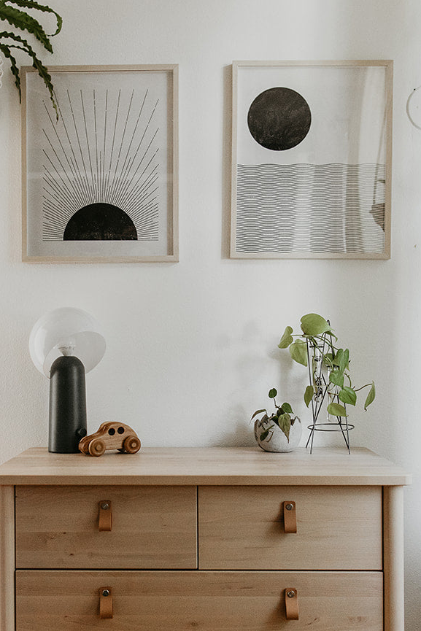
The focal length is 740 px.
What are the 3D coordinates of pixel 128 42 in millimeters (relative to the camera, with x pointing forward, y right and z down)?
(2073, -230, -750)

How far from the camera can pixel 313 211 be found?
2.05 m

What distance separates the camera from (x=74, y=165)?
6.73 feet

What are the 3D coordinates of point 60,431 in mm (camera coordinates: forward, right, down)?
(1773, -367, 285)

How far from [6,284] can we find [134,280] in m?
0.36

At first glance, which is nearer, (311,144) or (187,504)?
(187,504)

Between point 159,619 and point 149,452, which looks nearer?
point 159,619

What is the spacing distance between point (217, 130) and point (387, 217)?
522 millimetres

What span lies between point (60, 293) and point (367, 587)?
111 centimetres

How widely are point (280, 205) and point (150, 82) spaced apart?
49 cm

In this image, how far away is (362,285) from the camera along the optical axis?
2061mm

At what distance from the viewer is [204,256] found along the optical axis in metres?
2.06

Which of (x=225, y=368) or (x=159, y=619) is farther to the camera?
(x=225, y=368)

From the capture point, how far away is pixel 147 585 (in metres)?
1.53

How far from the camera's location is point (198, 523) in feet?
5.05

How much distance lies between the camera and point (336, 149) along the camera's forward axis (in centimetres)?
207

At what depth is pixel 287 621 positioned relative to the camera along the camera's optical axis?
60.3 inches

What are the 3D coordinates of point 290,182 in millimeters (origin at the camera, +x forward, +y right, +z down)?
(2057, 216, -363)

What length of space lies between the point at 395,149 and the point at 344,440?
815 mm

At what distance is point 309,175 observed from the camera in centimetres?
206

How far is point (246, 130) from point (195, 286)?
446 millimetres
